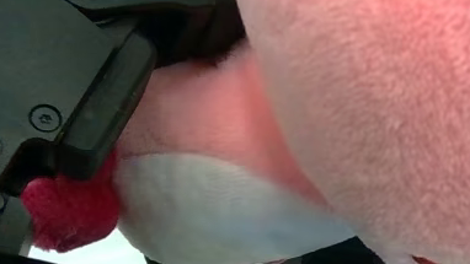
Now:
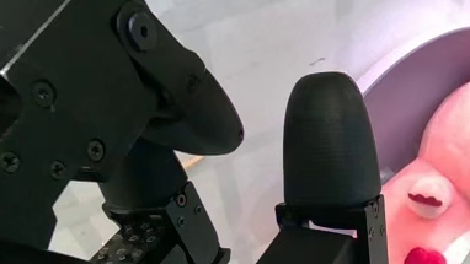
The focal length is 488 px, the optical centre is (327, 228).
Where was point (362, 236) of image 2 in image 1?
moved
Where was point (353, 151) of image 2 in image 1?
moved
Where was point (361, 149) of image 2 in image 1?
moved
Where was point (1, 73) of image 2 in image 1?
moved
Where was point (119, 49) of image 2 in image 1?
on the gripper
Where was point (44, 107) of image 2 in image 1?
on the gripper
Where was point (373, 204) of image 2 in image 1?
moved
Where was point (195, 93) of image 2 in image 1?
on the gripper
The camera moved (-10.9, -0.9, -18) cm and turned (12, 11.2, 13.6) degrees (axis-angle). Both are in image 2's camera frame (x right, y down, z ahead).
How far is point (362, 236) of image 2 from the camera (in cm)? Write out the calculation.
Match in image 1: it moved, so can't triangulate
Depth ≈ 13.0 cm
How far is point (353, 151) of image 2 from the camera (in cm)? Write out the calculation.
Match in image 1: it moved, so can't triangulate
Depth ≈ 12.5 cm
